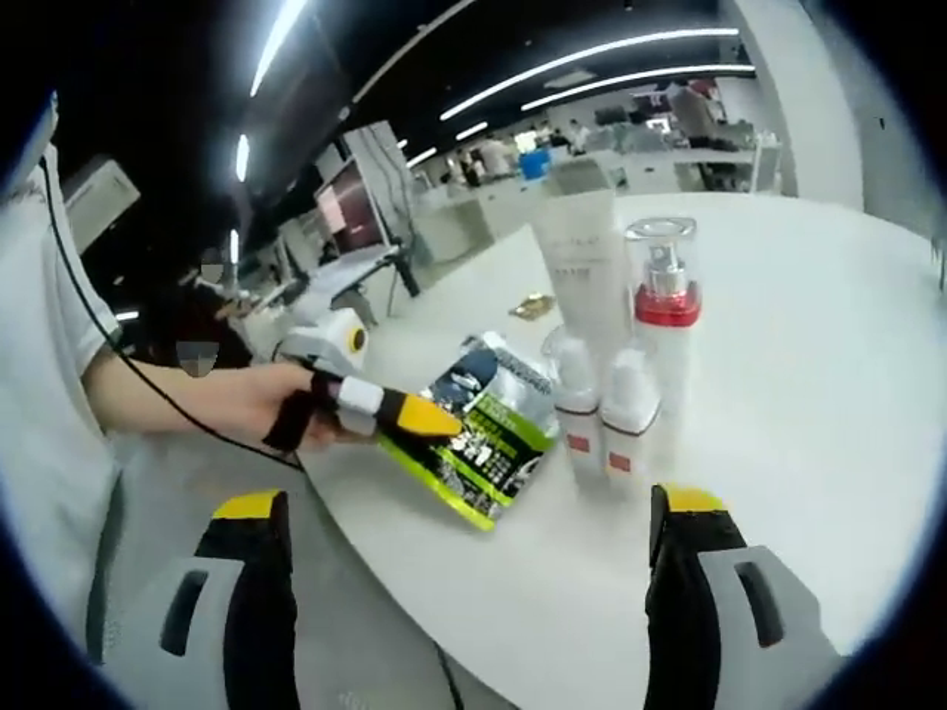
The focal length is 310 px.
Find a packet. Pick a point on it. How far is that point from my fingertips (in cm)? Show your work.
Where the fingertips would meet: at (494, 484), depth ≈ 12.8 cm
Packet: at (494, 391), depth ≈ 26.9 cm
Forward = object depth − fingertip depth = 26.9 − 12.8 = 14.1 cm
Right of the fingertips ≈ 1.2 cm
Down from the fingertips ≈ -2.5 cm
Distance = √(forward² + right² + down²) = √(14.1² + 1.2² + (-2.5)²) = 14.4 cm
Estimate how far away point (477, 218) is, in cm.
335.6
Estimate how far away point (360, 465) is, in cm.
32.9
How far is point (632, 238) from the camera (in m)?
0.138
